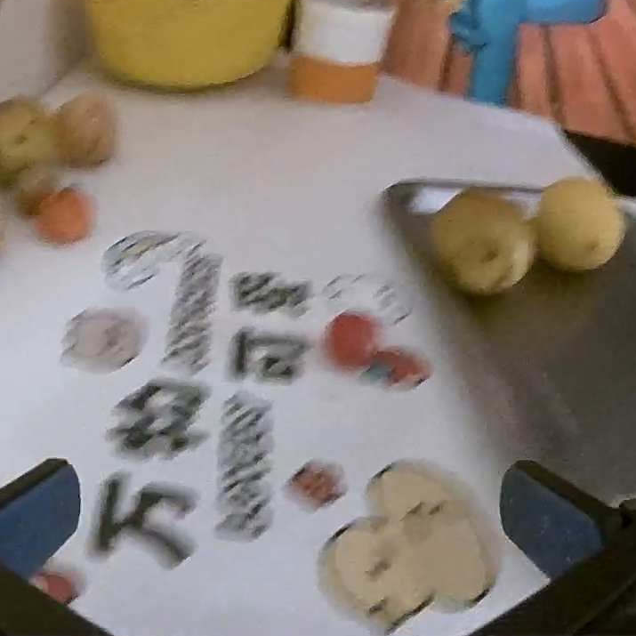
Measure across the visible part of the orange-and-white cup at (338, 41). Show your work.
Actual size ≈ 8.0 cm
Opposite edges: (293, 35), (385, 49)
Size in pixels = √((385 − 293)² + (49 − 35)²) = 93 px
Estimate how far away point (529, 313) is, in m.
0.341
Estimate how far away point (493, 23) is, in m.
0.847
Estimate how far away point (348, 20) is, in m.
0.510
